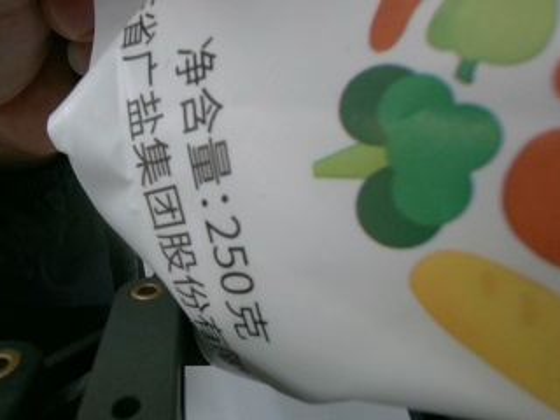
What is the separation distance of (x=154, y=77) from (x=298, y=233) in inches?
1.43

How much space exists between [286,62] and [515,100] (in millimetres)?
28

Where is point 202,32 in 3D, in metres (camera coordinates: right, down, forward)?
(-0.012, -0.028, 0.059)

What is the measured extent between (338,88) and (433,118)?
13 millimetres

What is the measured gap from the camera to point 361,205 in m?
0.053

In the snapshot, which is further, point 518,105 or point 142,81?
point 142,81

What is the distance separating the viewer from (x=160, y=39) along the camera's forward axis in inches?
2.47

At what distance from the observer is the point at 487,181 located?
47mm

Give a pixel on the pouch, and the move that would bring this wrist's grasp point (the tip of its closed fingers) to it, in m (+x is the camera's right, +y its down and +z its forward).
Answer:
(401, 175), offset (0.017, -0.011, -0.062)

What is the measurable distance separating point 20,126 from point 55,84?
19 mm

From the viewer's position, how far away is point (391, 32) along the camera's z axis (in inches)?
1.92

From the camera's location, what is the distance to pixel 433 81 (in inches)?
1.87

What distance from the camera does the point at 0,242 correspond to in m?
0.155

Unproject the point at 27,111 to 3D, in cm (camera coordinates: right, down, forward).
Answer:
(-8.9, -3.5, 12.5)

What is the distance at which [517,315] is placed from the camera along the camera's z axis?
49mm

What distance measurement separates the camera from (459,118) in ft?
0.154
